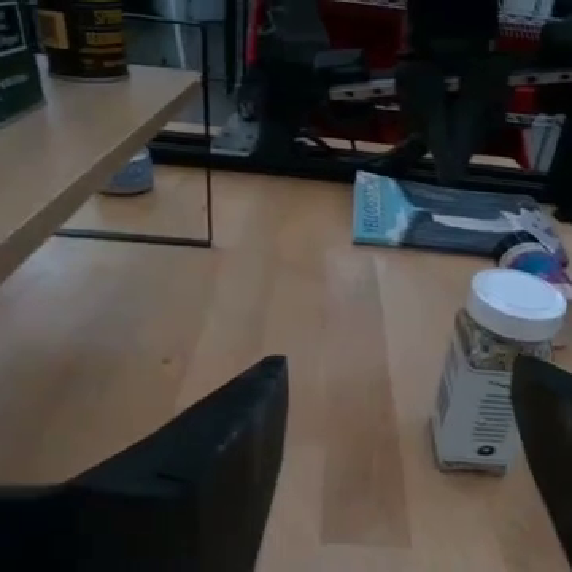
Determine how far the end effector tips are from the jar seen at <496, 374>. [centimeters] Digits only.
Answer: 14.4
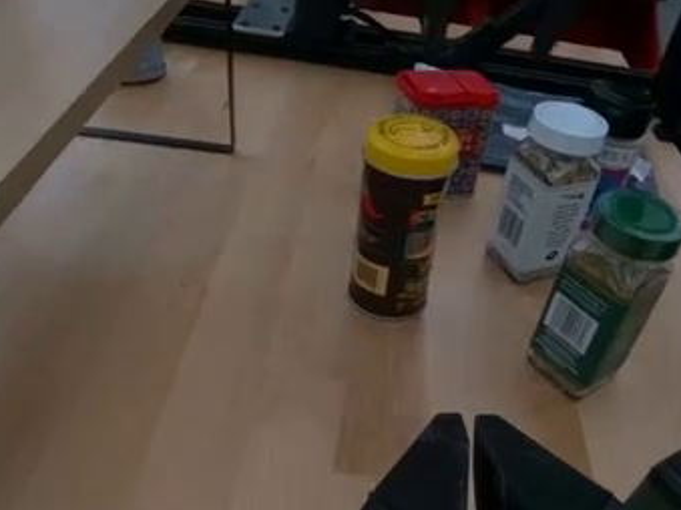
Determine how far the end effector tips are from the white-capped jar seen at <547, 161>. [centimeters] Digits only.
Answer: 30.1
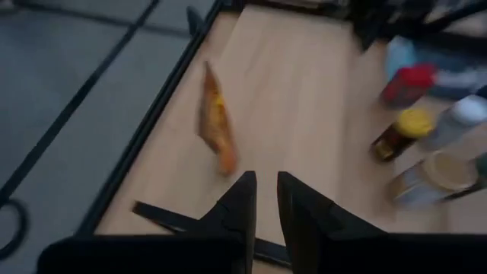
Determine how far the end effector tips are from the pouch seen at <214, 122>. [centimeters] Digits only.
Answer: 14.4
